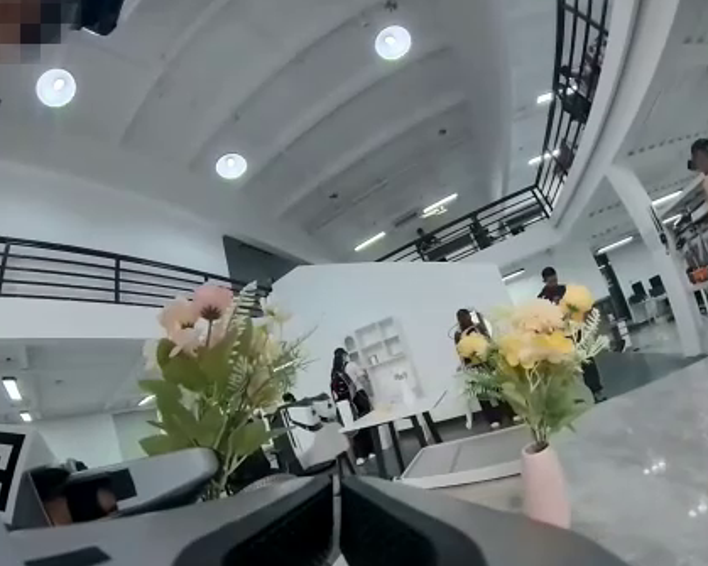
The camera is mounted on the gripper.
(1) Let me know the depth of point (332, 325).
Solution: About 4.27 m.
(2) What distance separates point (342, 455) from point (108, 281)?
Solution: About 3.59 m.
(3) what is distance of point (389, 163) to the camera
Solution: About 6.27 m.
